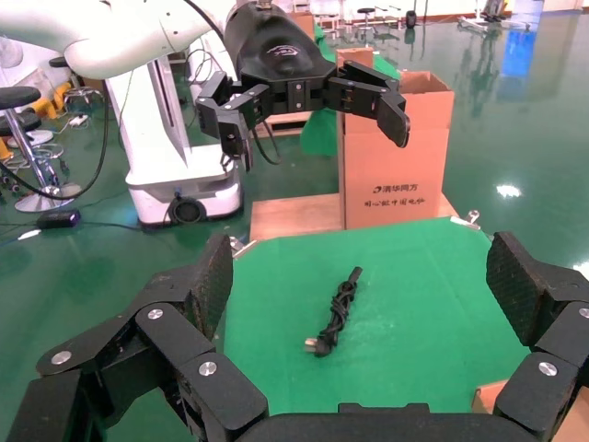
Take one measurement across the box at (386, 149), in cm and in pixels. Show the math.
True span: about 40.4 cm
Edges: (339, 151), (446, 148)
Apparent span = sqrt((446 - 339)^2 + (151 - 148)^2) = 107 px
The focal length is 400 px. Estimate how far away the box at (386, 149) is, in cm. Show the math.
Distance = focal length * true span / apparent span = 400 * 40.4 / 107 = 151.0 cm
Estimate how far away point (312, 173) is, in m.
2.569
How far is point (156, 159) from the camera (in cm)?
204.2
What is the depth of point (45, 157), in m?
2.718
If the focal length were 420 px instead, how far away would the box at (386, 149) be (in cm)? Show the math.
Distance = focal length * true span / apparent span = 420 * 40.4 / 107 = 158.6 cm
